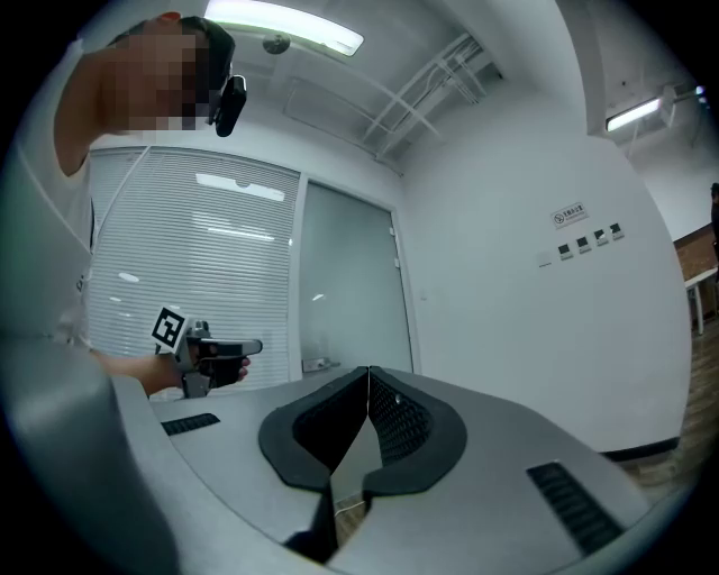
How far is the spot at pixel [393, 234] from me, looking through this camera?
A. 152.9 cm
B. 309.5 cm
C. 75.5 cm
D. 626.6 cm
A
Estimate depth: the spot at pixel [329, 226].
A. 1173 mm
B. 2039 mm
A
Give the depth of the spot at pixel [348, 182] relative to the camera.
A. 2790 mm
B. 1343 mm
B
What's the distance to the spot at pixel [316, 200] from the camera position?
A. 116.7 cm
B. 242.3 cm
A
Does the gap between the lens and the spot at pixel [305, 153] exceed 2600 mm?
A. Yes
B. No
B
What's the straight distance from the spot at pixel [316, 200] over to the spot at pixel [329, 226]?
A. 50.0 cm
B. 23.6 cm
B
